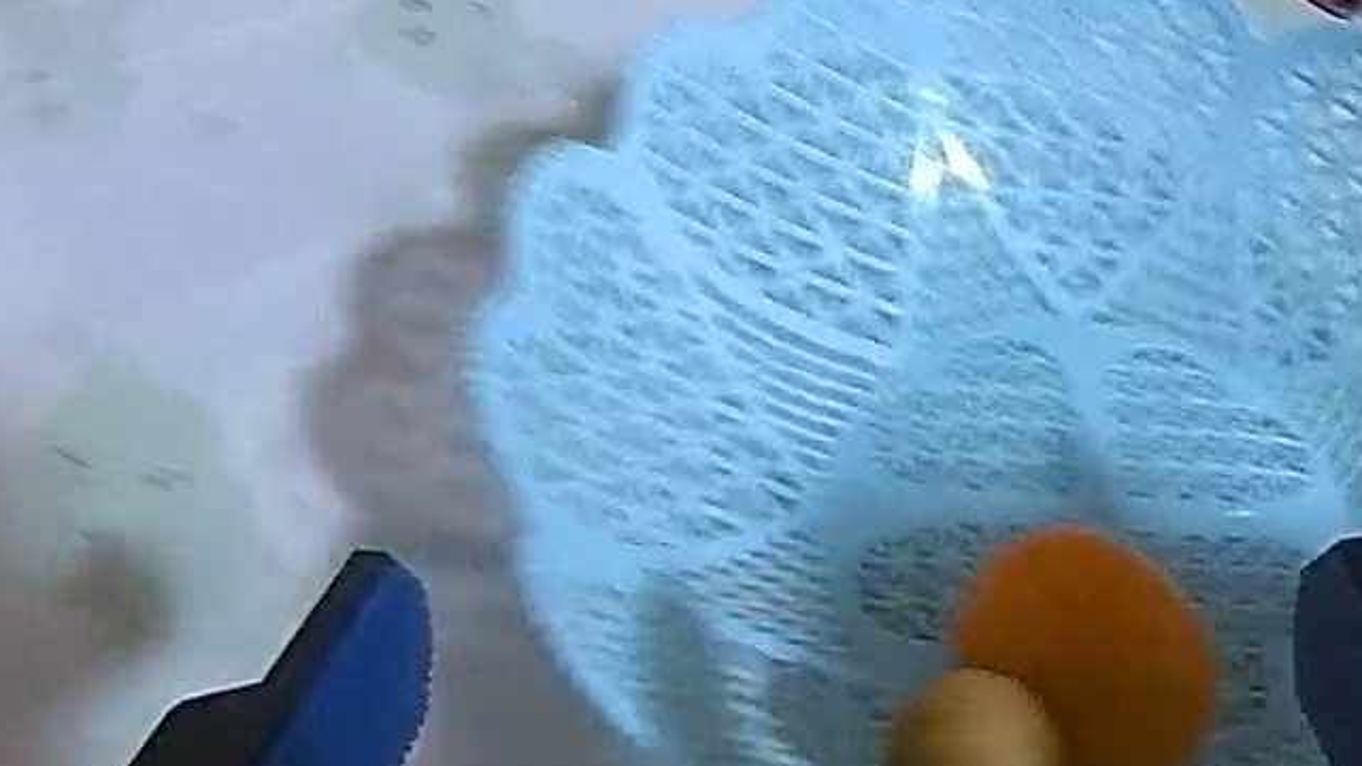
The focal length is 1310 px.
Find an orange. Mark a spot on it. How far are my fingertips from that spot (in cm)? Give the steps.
Where the fingertips would meet: pixel (856, 552), depth ≈ 13.1 cm
Orange: pixel (1069, 615), depth ≈ 18.8 cm
Forward = object depth - fingertip depth = 18.8 - 13.1 = 5.7 cm
Right of the fingertips ≈ 3.2 cm
Down from the fingertips ≈ 2.6 cm
Total distance = √(forward² + right² + down²) = √(5.7² + 3.2² + 2.6²) = 7.0 cm
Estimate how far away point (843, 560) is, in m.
0.223
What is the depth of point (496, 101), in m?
0.313
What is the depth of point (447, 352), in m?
0.253
